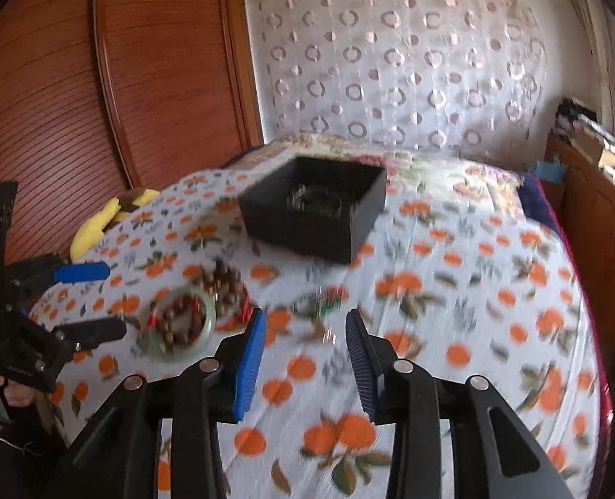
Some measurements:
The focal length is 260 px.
Question: What's the distance from my viewpoint to the point at x=286, y=256?
[A] 268 mm
[B] 161 mm
[C] 97 mm
Answer: A

Question: quick q: the point at x=379, y=108 farther from cam than the point at x=372, y=190?
[A] No
[B] Yes
Answer: B

Question: The point at x=449, y=396 — depth?
[A] 66 mm
[B] 30 mm
[C] 144 mm
Answer: A

Question: Estimate how far from the lens the point at x=471, y=218 is.
[A] 290 mm
[B] 150 mm
[C] 1086 mm
[D] 561 mm
Answer: A

Question: How far into the scene is the point at x=397, y=312, counting from the camera?
[A] 909 mm
[B] 427 mm
[C] 1933 mm
[D] 201 mm
Answer: D

Question: From the point at x=379, y=108, how far is the point at x=286, y=256?
[A] 1963 mm
[B] 1379 mm
Answer: A

Question: Guess how far the point at x=382, y=281 is from the lens.
[A] 410 mm
[B] 128 mm
[C] 229 mm
[D] 72 mm
Answer: C

Question: Report the point-to-point distance between the point at x=372, y=190 and the point at x=449, y=396.
[A] 372 mm
[B] 214 mm
Answer: B

